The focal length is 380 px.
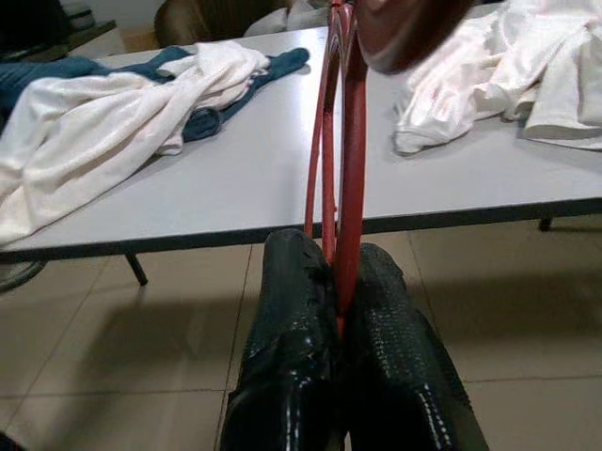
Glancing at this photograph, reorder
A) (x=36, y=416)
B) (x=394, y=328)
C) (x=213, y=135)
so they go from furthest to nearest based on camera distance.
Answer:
(x=36, y=416) → (x=213, y=135) → (x=394, y=328)

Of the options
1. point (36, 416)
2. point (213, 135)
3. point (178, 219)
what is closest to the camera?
point (178, 219)

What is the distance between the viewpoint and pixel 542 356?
887 mm

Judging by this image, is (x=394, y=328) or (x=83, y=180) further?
(x=83, y=180)

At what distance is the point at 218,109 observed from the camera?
1.518 feet

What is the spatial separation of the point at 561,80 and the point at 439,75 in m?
0.11

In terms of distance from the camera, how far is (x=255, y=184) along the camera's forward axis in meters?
0.34

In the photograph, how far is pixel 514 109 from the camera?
361 millimetres

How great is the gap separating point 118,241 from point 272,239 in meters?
0.26

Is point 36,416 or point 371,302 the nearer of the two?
point 371,302

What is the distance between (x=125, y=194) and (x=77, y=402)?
830 mm

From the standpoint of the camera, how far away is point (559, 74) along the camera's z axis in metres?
0.34

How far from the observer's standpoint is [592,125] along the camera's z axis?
1.029 feet

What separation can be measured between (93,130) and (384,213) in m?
0.29

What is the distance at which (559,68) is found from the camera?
13.54 inches

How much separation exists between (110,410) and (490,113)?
994 mm

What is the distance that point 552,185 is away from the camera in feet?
0.93

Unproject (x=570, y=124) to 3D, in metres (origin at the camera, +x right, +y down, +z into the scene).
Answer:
(0.229, -0.083, 0.319)

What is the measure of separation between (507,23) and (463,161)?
218 millimetres

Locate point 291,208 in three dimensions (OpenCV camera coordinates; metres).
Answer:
(-0.007, -0.012, 0.309)

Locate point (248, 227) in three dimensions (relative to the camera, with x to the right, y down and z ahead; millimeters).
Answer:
(-39, 4, 294)

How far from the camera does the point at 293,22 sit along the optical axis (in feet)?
4.67

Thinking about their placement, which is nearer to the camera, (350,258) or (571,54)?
(350,258)
